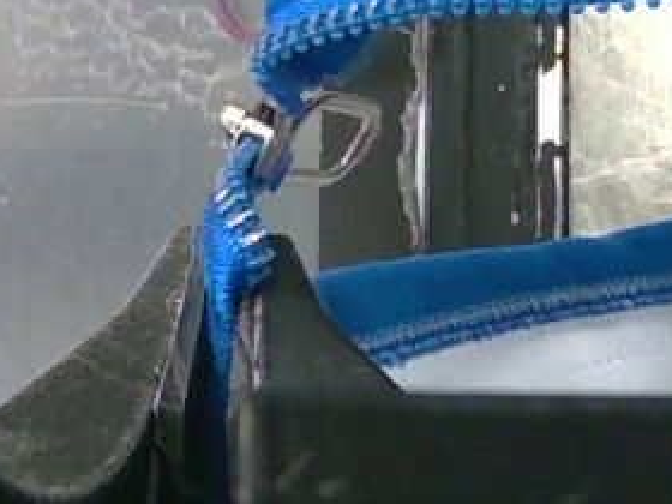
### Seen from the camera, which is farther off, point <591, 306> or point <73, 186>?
point <73, 186>

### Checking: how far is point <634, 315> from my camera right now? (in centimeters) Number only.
23.7

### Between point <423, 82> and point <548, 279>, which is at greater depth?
point <423, 82>

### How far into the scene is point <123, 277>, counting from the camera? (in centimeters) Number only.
56.4

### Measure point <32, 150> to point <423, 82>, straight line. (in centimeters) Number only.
27.1

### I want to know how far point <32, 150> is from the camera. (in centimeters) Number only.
61.0

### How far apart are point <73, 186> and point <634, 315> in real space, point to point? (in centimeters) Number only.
41.6

